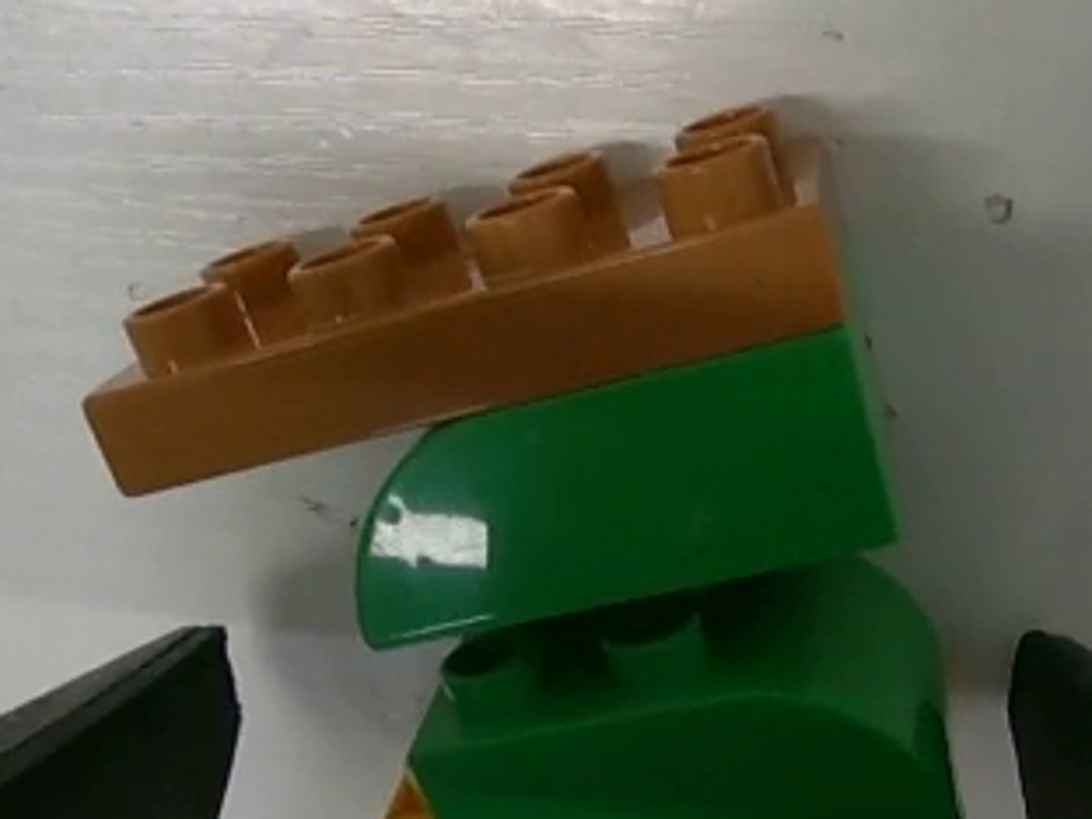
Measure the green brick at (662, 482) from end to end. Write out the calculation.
Physical size ≈ 4.5 cm
Endpoints: (358, 550), (877, 435)
Apparent size = sqrt((877 - 358)^2 + (550 - 435)^2) = 532 px
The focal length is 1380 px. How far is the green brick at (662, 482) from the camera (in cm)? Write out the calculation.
Distance from the camera = focal length * physical size / apparent size = 1380 * 4.5 / 532 = 11.7 cm
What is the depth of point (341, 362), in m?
0.11
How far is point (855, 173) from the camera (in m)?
0.13
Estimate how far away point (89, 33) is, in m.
0.13
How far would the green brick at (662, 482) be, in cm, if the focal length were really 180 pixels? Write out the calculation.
Distance from the camera = focal length * physical size / apparent size = 180 * 4.5 / 532 = 1.5 cm
